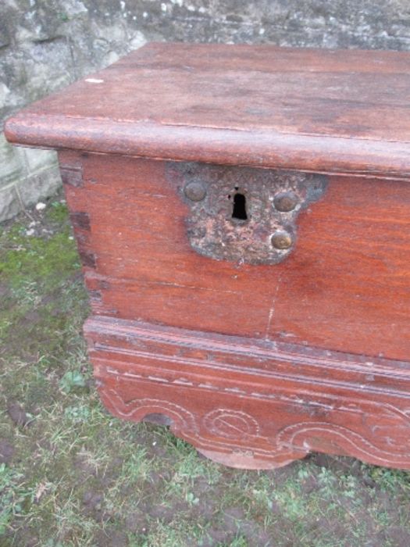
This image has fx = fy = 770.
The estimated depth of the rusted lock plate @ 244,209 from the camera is 70.9 cm.
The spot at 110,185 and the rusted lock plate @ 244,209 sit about 12.6 cm from each other.
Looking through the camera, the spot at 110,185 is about 71.5 cm away.
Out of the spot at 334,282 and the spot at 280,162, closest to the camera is the spot at 280,162.
